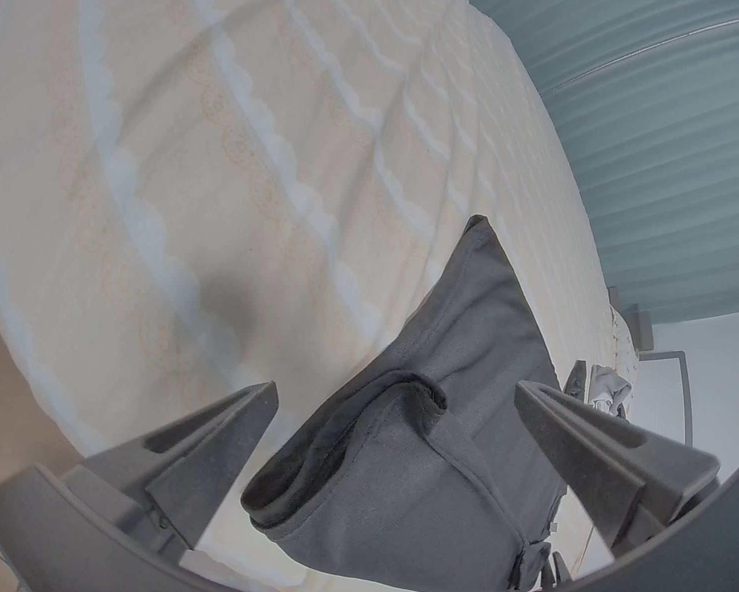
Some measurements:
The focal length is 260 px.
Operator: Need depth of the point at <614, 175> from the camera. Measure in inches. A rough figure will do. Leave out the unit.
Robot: 37
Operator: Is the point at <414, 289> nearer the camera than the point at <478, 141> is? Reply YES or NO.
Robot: YES
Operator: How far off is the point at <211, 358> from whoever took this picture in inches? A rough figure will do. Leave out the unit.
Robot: 4
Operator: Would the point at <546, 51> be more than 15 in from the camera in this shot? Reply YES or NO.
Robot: YES
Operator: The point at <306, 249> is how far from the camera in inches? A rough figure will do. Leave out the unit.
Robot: 5
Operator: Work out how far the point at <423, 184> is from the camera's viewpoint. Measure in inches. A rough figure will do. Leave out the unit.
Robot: 8
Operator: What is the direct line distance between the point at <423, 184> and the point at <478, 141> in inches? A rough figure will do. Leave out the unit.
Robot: 6
